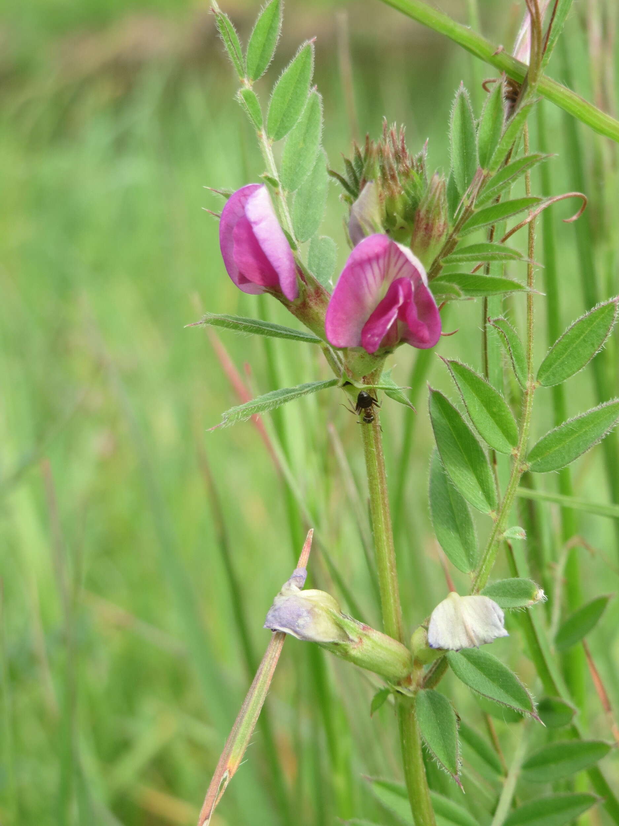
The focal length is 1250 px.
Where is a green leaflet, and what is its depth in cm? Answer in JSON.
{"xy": [271, 401], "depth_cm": 16.6}
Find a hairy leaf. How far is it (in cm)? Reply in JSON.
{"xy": [257, 327], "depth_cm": 17.4}
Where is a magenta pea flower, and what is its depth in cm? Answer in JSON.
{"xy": [382, 300], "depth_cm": 16.1}
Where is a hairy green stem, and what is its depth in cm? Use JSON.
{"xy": [394, 618], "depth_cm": 17.2}
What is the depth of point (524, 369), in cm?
18.3
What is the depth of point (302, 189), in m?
0.188
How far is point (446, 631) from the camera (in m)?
0.157
